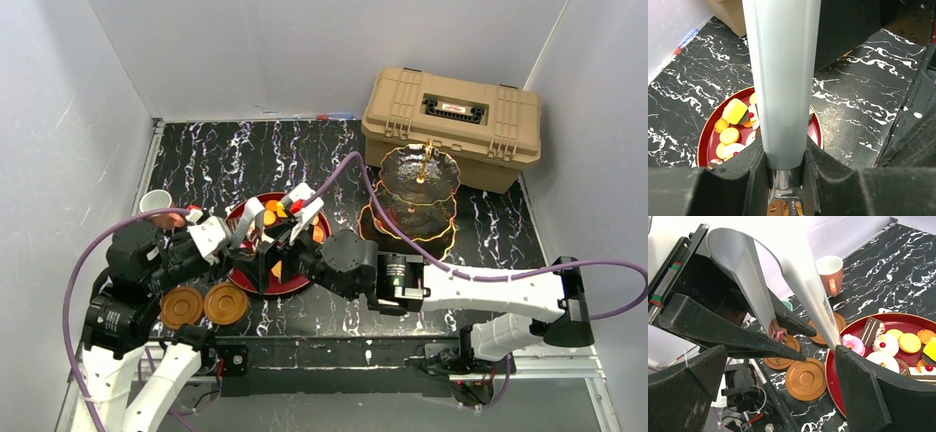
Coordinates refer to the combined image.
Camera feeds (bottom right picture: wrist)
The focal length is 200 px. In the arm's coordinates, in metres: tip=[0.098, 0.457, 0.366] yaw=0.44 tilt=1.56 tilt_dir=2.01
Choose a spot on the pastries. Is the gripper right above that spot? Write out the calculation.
Pastries: at (908, 343)
Where the gripper would land: (779, 348)
Gap right in the image ≈ 0.192 m
Gap up in the image ≈ 0.165 m
Image right, in the arm's axes = (cos(yaw), sin(yaw)) = (cos(0.44), sin(0.44)) = (0.905, 0.426)
Image up, in the arm's axes = (-sin(yaw), cos(yaw)) = (-0.426, 0.905)
Move = gap right × image right + gap up × image up = 0.192 × (0.905, 0.426) + 0.165 × (-0.426, 0.905) = (0.103, 0.231) m
Goal = tip + move = (0.098, 0.457) + (0.103, 0.231) = (0.201, 0.688) m
Length of the move = √(0.103² + 0.231²) = 0.253 m
Lined up (within 0.02 m)? 0.253 ≥ 0.02, so no
